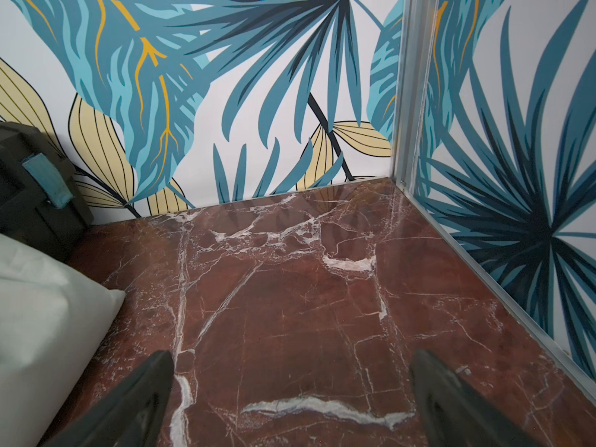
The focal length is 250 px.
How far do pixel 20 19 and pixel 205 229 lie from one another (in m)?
0.368

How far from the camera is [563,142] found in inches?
9.07

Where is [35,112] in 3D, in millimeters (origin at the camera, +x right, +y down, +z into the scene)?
(-426, -167, 389)

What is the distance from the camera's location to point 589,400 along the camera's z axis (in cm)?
19.0

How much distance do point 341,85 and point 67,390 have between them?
1.638ft

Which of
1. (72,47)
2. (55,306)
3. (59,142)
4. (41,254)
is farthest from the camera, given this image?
(59,142)

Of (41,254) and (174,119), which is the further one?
(174,119)

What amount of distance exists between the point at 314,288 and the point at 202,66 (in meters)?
0.360

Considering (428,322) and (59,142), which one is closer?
(428,322)

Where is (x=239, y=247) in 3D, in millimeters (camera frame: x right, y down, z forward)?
(-87, 32, 367)

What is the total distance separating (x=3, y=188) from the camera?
0.298 metres

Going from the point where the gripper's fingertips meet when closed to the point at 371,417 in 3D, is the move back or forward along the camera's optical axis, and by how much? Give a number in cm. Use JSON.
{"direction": "forward", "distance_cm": 9.7}

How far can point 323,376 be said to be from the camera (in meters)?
0.218

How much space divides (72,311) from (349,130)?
0.455 metres

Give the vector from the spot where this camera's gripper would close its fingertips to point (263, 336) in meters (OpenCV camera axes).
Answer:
(-0.033, 0.056, 0.158)

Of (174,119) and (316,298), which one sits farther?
(174,119)

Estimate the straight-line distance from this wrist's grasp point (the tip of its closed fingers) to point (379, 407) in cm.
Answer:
14.7

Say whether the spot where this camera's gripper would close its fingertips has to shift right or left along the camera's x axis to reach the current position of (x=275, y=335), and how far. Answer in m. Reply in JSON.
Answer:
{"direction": "left", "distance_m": 0.021}

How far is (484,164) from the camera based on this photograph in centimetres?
32.1

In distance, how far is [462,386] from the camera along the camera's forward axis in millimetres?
75

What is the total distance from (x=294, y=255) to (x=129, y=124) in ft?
1.159

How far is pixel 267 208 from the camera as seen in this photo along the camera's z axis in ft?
1.439

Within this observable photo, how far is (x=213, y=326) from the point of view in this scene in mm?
267

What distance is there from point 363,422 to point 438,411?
13.5 centimetres

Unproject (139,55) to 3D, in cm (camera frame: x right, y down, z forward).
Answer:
(-24.3, -23.9, 37.1)

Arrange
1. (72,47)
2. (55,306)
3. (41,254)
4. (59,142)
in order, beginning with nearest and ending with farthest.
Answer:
(55,306), (41,254), (72,47), (59,142)

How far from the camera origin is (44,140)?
374mm
